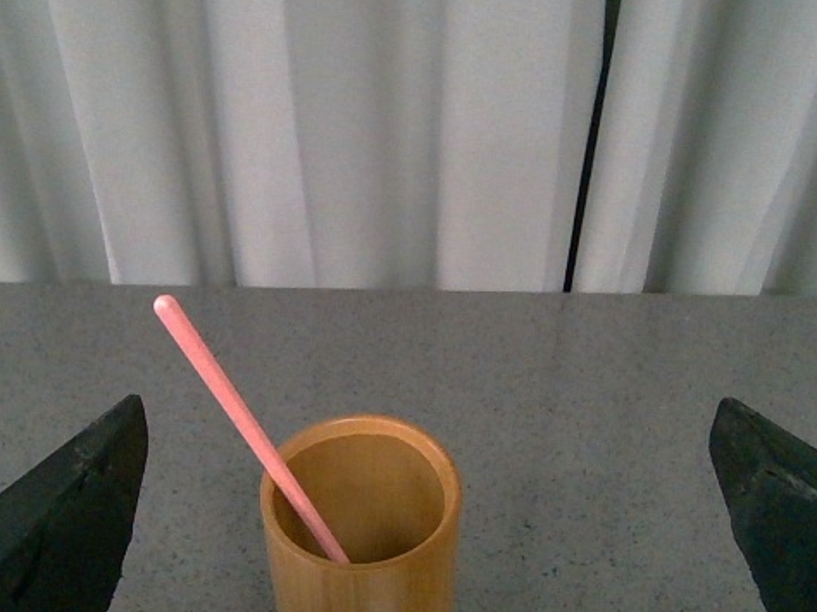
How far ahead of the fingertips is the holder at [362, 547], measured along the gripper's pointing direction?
15.1 cm

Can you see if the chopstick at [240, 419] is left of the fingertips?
yes

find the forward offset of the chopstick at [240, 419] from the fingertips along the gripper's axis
12.2 cm

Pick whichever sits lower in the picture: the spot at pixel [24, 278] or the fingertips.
the fingertips

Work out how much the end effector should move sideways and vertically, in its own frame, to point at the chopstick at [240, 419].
left 5.4 cm and down 11.5 cm

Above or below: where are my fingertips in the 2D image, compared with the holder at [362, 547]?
above

